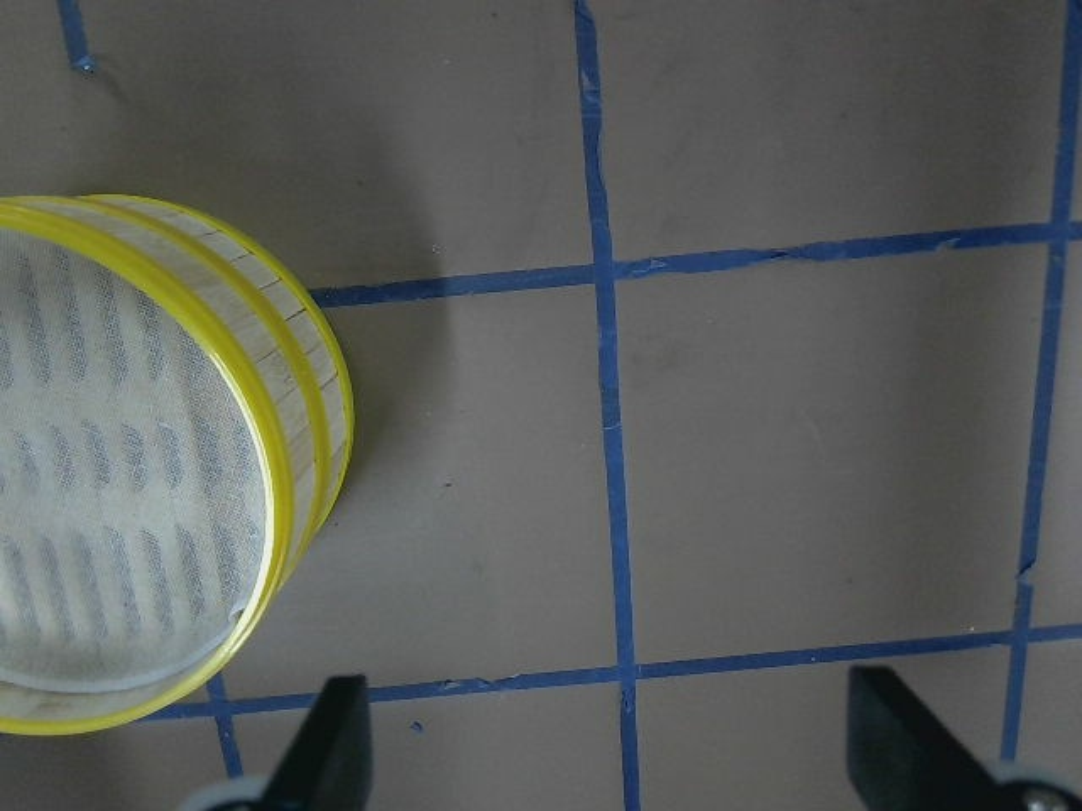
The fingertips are 0.270 m off the work surface.
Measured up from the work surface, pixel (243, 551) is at 0.088 m.
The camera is 0.408 m above the work surface.
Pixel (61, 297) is 0.088 m above the work surface.
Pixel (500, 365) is 0.000 m above the work surface.
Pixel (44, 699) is 0.106 m above the work surface.
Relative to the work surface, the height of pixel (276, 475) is 0.121 m.
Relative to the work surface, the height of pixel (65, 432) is 0.085 m.
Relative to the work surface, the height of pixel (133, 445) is 0.085 m.
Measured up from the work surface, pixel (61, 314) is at 0.087 m.
